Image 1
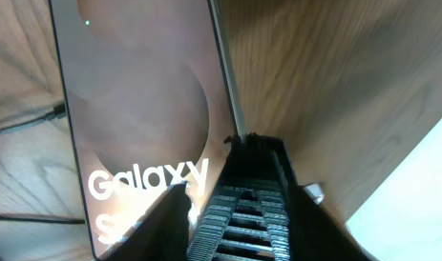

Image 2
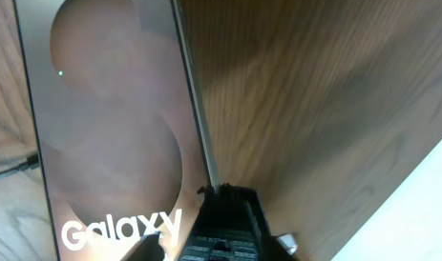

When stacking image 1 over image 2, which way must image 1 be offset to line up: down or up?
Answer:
down
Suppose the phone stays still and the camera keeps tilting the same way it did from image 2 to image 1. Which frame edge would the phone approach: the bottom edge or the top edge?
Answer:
the top edge
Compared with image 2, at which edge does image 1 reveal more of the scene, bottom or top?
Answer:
bottom
